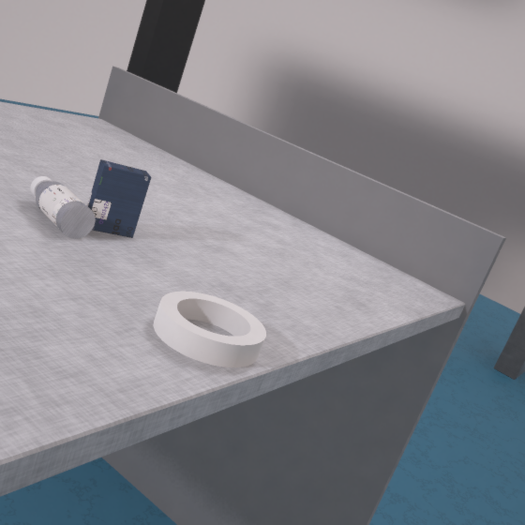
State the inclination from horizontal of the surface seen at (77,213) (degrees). 90°
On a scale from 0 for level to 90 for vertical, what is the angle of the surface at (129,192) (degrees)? 90°
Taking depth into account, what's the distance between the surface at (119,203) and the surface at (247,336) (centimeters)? 30.1 cm
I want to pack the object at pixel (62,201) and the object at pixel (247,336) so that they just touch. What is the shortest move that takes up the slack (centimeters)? 18.0 cm
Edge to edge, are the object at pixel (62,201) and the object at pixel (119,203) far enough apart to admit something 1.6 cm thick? nope
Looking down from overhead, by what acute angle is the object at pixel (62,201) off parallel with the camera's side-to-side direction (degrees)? 51°
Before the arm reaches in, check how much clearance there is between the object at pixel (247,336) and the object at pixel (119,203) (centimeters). 20.5 cm
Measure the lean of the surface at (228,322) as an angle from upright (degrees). 0°
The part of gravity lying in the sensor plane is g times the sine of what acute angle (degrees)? 74°
